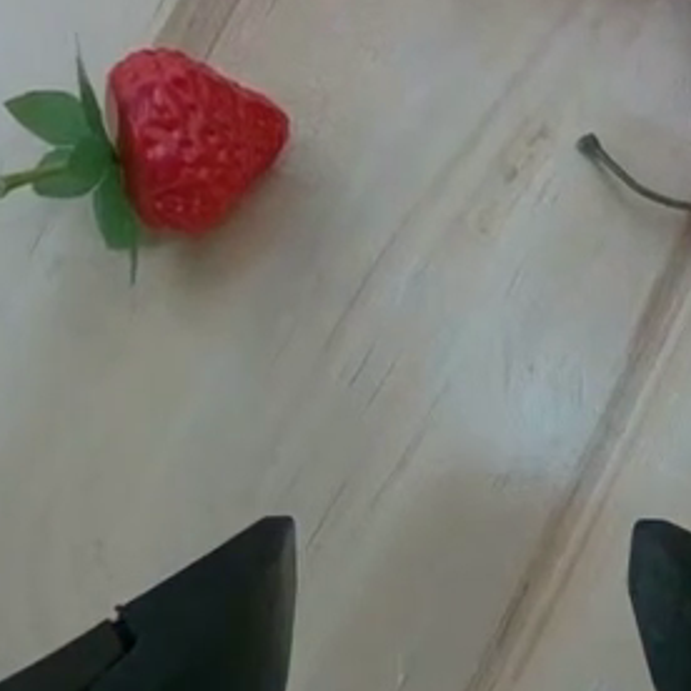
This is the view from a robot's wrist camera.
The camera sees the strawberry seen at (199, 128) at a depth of 0.140 m.
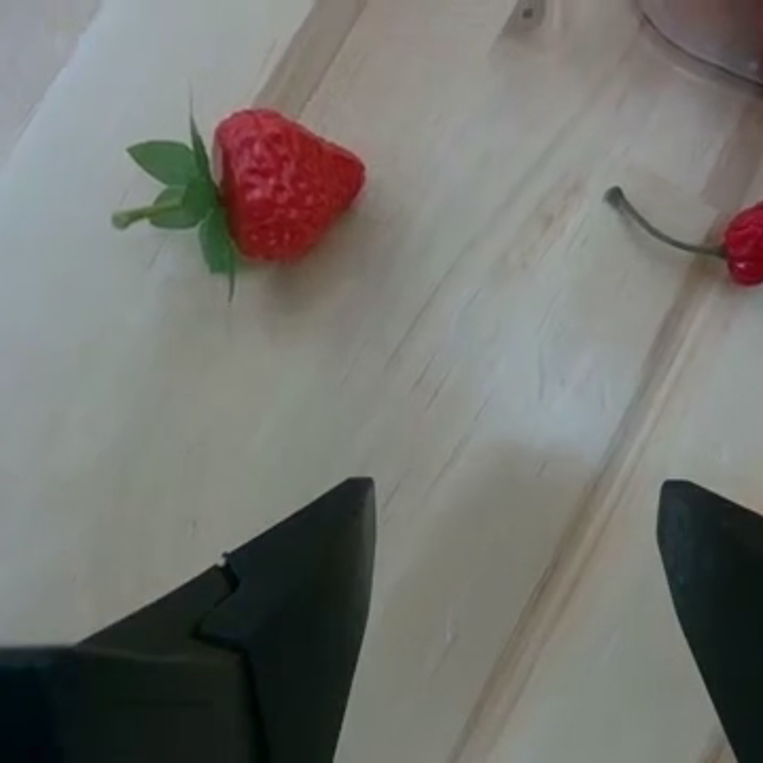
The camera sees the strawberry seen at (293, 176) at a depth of 0.143 m.
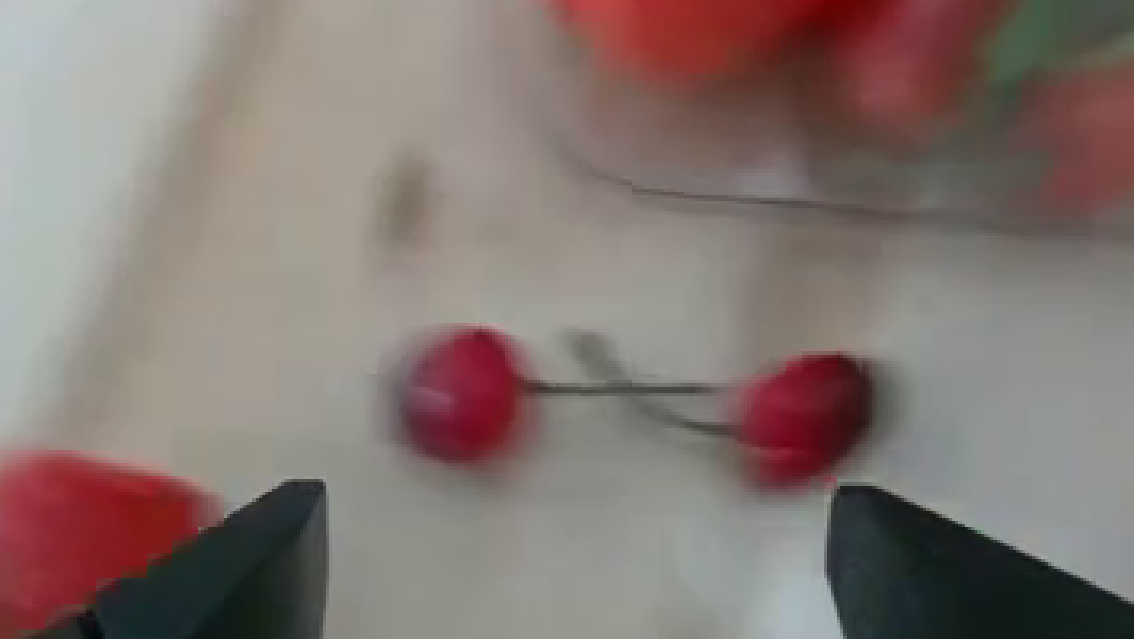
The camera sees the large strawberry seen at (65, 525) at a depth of 0.142 m.
